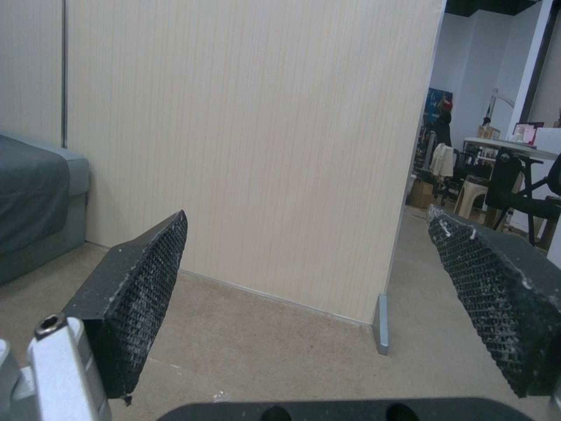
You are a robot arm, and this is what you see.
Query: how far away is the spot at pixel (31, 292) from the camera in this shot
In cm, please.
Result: 82.2 cm.
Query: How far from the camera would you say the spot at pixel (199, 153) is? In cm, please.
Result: 102.7 cm.
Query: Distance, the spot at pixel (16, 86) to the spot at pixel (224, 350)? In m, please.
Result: 1.091 m.
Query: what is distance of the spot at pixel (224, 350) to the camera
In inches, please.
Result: 31.8 in.
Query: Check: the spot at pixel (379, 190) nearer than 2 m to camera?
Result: Yes.
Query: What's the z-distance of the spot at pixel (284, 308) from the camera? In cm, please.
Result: 105.6 cm.
